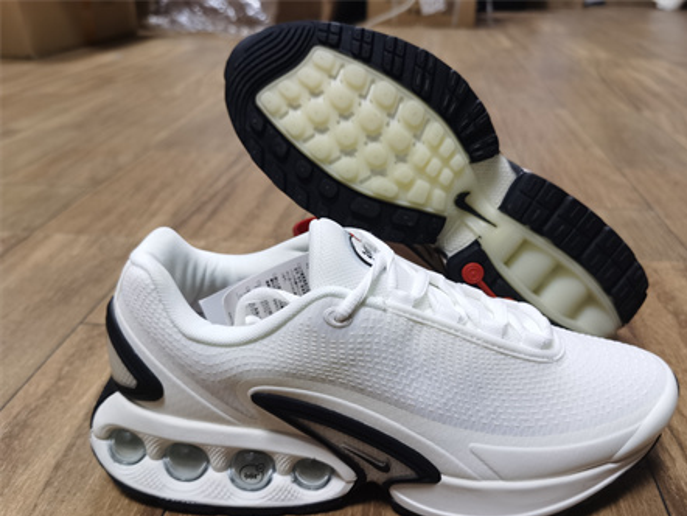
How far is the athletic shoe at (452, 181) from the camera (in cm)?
40.7
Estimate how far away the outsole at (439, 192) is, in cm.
40.7
